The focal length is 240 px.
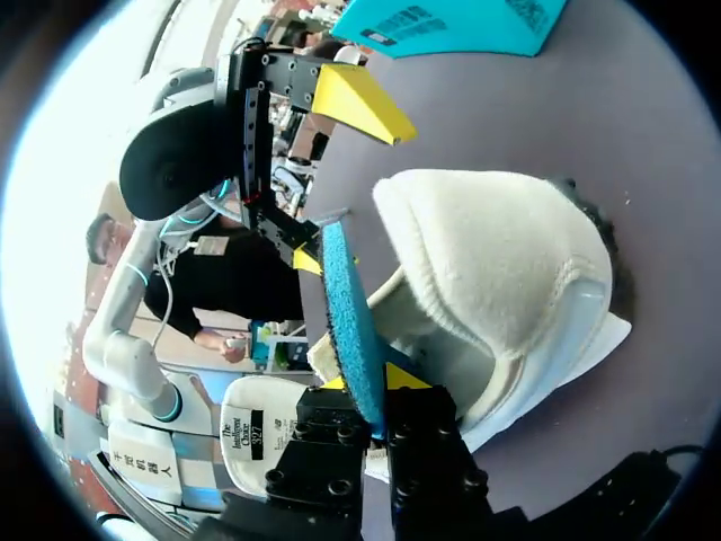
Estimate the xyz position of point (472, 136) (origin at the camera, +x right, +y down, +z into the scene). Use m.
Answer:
(0.085, -0.125, 0.173)

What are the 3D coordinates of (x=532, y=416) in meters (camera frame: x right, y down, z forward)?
(0.098, 0.088, 0.107)

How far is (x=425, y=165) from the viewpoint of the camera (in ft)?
0.76

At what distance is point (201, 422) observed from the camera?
0.42 m

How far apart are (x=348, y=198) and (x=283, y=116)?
11.694 feet

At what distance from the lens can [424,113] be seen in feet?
0.77

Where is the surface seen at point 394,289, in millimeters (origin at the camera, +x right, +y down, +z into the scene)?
(8, 6, 111)

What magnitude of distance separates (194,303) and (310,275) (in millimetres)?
561

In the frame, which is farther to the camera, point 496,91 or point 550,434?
point 496,91

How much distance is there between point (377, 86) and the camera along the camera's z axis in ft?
0.22

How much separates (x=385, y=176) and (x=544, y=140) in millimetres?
219

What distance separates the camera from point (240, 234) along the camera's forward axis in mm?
775

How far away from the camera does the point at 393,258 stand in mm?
267

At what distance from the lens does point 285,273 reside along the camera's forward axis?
0.83 metres

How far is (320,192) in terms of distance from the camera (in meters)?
0.61

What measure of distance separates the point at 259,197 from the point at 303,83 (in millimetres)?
109

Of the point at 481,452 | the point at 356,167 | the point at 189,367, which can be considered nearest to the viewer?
the point at 481,452

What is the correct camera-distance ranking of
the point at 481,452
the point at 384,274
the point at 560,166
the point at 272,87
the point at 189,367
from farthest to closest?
1. the point at 189,367
2. the point at 384,274
3. the point at 481,452
4. the point at 560,166
5. the point at 272,87

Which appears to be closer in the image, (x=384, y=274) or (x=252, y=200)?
(x=252, y=200)

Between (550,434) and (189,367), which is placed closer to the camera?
(550,434)

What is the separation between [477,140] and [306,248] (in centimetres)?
16.7

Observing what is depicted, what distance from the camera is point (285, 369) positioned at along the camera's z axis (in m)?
2.28

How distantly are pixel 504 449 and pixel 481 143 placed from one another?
24.0 centimetres
